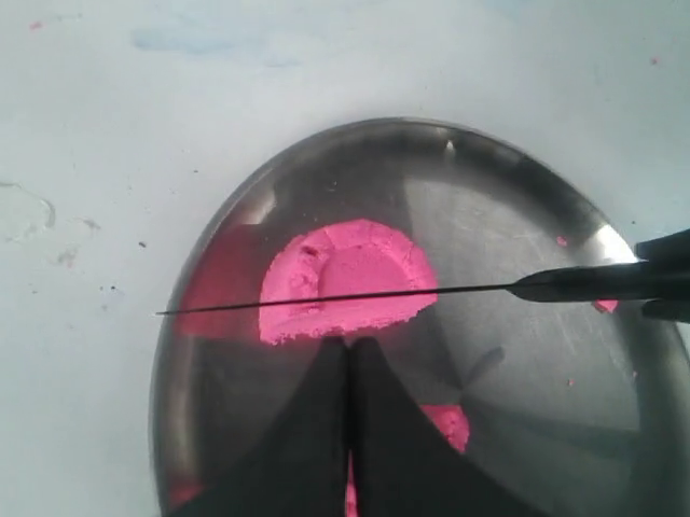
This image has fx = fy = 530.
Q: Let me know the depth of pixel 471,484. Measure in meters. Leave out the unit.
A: 0.066
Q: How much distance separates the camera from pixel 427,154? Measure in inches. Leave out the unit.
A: 10.8
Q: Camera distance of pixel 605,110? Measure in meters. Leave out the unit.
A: 0.356
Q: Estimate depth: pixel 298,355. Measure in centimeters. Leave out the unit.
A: 21.5
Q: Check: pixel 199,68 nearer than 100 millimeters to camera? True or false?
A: False
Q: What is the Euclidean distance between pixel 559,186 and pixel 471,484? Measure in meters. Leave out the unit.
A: 0.255
